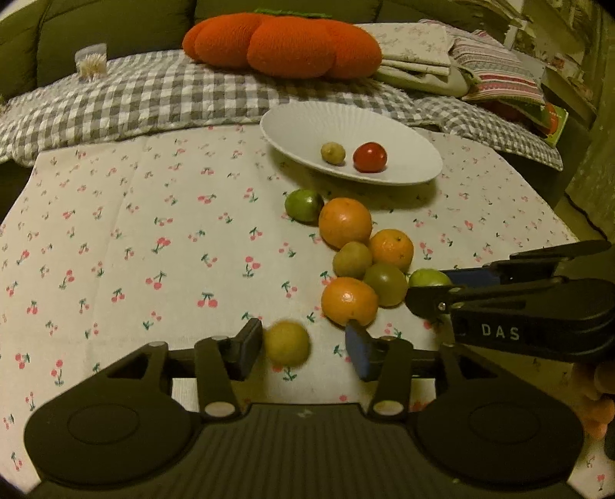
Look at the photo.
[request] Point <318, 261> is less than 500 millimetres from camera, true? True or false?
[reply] True
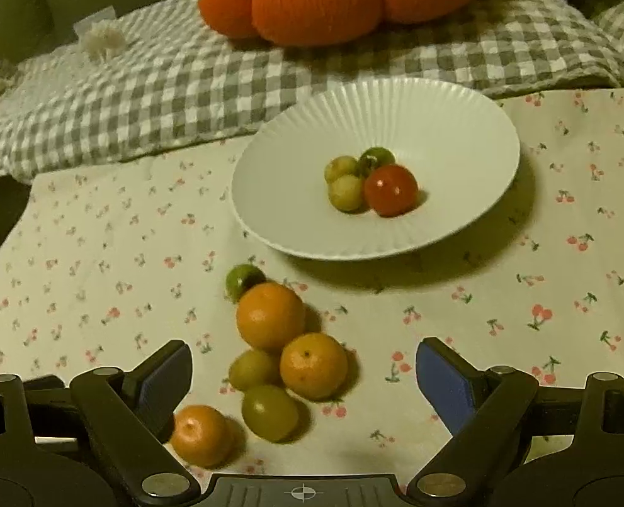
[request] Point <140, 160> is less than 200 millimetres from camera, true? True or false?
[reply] False
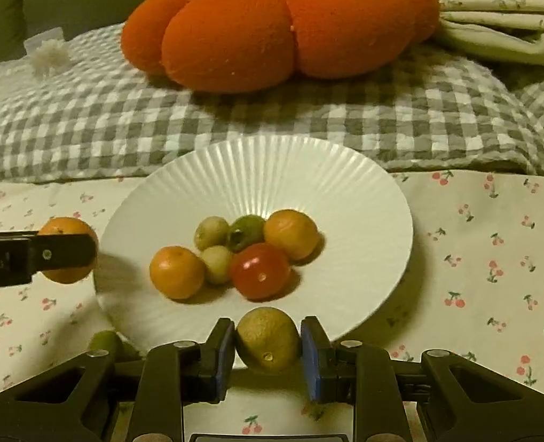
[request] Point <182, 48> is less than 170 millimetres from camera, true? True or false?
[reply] False
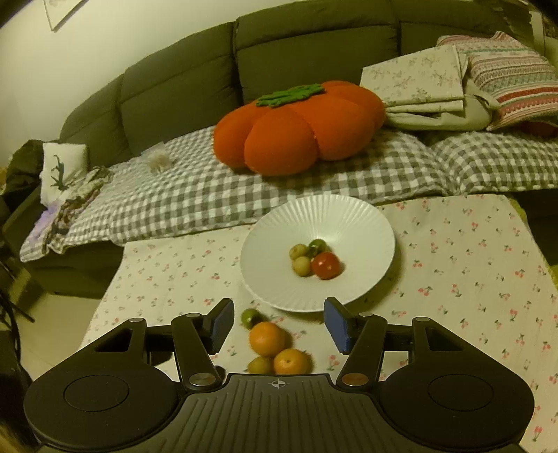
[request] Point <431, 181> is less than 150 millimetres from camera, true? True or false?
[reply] False
